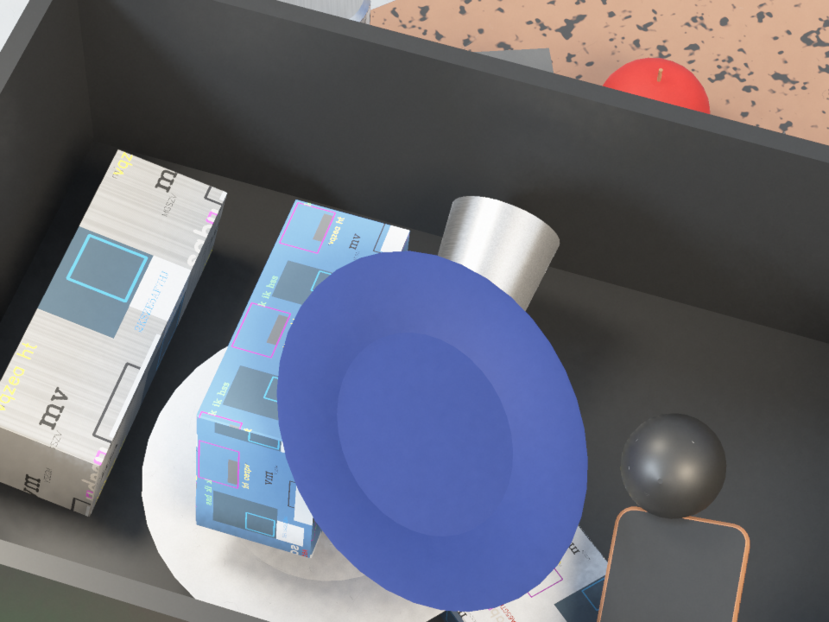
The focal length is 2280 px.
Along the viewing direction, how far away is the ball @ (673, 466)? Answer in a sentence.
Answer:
The ball @ (673, 466) is at a depth of 1.20 m.
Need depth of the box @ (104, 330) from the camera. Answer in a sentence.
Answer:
The photo places the box @ (104, 330) at a depth of 1.33 m.
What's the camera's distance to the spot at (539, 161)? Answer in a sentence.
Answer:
The z-distance from the camera to the spot at (539, 161) is 1.37 m.
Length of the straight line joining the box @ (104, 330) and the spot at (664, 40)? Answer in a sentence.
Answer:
From the box @ (104, 330) to the spot at (664, 40) it is 0.47 m.
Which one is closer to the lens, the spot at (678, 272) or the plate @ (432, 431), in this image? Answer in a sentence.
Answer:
Out of the spot at (678, 272) and the plate @ (432, 431), closest to the camera is the plate @ (432, 431).
